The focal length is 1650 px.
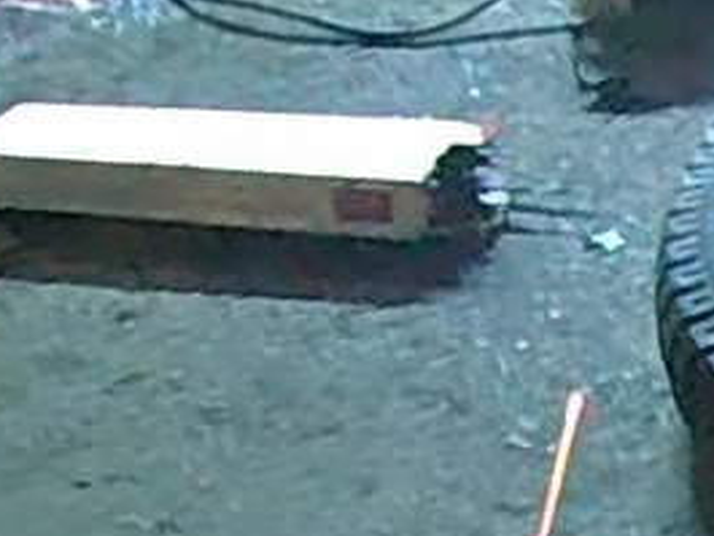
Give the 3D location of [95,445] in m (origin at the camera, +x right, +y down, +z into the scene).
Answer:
(-0.126, 0.086, 0.804)

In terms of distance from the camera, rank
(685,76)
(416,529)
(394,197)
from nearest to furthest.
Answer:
(416,529)
(394,197)
(685,76)

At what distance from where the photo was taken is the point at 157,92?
3.928 feet

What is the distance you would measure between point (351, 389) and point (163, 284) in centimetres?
16.1

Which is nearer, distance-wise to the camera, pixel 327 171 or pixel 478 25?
pixel 327 171

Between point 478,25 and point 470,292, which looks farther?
point 478,25

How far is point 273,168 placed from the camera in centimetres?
94.7

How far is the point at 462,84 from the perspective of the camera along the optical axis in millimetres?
1089

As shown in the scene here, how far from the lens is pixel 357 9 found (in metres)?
1.226

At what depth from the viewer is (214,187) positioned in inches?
37.83

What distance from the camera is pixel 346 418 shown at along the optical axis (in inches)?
31.21

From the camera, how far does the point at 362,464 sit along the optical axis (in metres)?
0.760

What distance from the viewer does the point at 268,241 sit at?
0.950 metres

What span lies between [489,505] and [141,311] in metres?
0.261

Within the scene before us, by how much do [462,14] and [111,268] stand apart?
362mm

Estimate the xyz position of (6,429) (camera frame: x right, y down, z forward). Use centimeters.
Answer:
(-17.4, 8.0, 82.8)

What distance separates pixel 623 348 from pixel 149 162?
0.317 m

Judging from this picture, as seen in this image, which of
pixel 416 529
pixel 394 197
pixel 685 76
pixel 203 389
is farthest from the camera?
pixel 685 76

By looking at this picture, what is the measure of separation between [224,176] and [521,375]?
9.72 inches

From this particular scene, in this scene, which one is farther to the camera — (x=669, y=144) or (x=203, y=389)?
(x=669, y=144)

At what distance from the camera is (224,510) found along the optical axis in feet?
2.452

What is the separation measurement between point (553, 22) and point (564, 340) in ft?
1.265

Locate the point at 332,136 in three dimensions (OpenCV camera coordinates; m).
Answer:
(-0.014, -0.077, 0.959)
